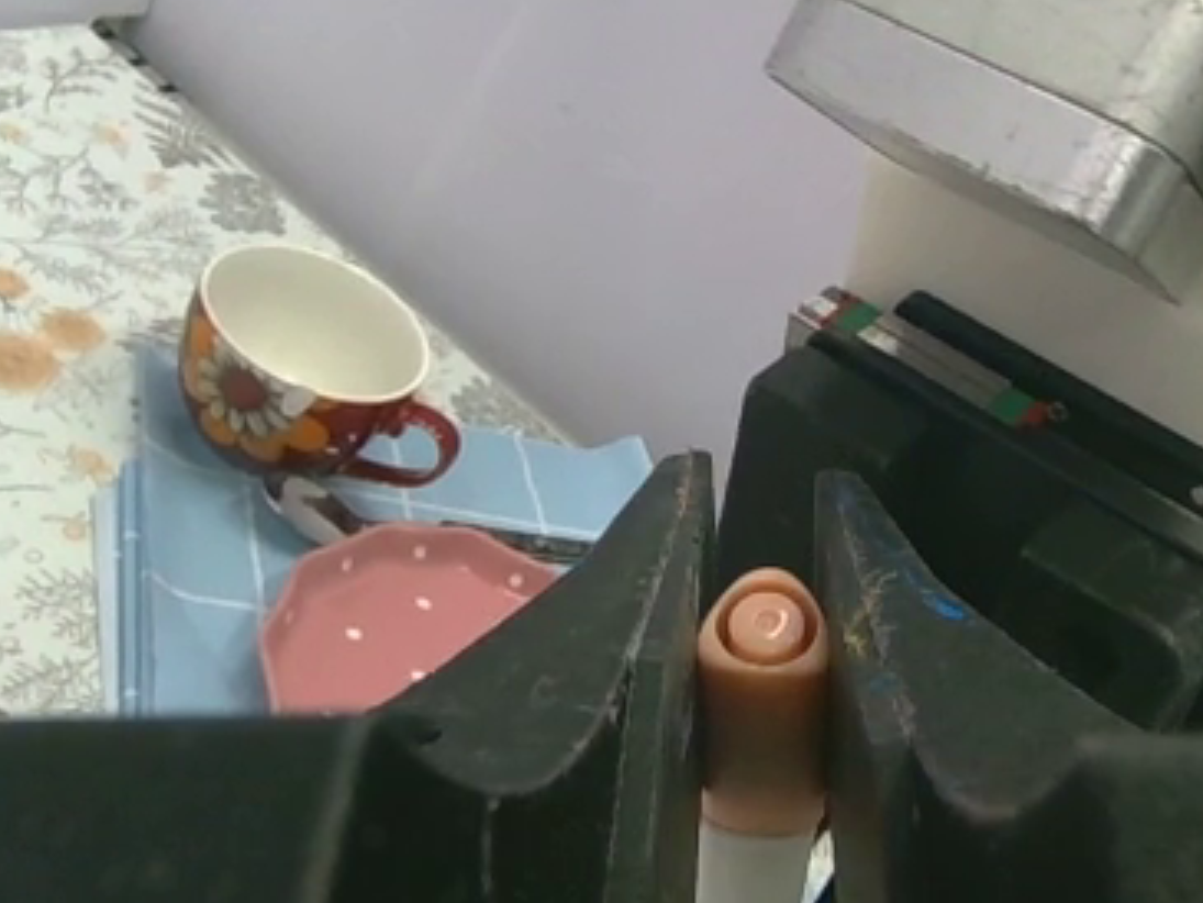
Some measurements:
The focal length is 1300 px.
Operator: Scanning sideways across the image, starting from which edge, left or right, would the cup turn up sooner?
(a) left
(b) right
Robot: a
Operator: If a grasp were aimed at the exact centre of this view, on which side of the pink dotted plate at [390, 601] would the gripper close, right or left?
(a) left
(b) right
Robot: b
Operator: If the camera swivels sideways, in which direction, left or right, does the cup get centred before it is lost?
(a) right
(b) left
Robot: b
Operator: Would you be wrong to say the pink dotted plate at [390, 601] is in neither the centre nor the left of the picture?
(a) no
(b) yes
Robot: b
